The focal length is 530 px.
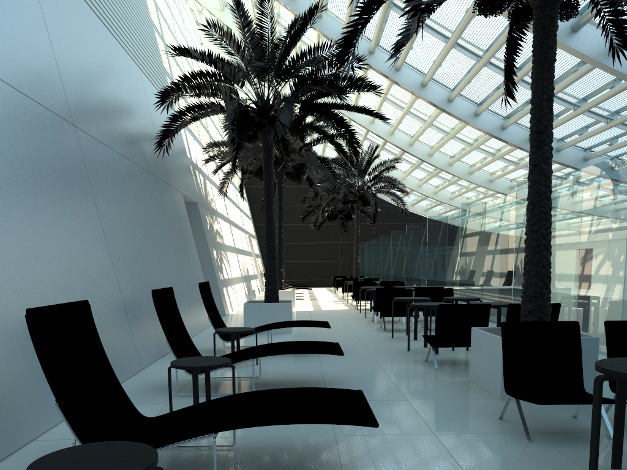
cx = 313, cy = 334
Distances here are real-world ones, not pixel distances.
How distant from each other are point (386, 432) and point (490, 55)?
12203 mm

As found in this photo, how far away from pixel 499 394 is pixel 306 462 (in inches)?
103

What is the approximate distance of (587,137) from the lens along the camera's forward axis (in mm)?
15254

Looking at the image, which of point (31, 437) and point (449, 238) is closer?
point (31, 437)

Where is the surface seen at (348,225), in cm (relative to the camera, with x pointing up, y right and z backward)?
(727, 235, -3566)

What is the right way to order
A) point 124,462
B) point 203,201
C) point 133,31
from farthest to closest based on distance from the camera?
point 203,201 → point 133,31 → point 124,462

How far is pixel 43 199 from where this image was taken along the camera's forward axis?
5507 millimetres

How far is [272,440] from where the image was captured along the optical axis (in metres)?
4.26

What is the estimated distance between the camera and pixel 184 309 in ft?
34.5

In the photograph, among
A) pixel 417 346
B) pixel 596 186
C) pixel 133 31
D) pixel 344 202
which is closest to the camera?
pixel 596 186

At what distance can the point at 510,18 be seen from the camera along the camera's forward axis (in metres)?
6.31

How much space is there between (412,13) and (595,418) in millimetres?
3734

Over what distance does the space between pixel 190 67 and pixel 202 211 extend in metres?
8.85

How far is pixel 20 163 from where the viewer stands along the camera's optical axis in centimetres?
519

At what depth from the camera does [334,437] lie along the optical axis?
14.2ft

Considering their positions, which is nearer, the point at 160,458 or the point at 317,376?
the point at 160,458

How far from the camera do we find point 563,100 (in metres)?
14.0

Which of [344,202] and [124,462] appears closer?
[124,462]

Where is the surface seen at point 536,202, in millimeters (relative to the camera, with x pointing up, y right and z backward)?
(1417, 2398, -5752)

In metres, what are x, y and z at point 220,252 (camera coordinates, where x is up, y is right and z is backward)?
(2.63, -3.00, -17.14)

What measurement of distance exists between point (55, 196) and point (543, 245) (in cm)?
531

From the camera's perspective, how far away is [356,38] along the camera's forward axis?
6303 mm

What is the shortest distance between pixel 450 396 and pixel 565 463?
6.53 ft
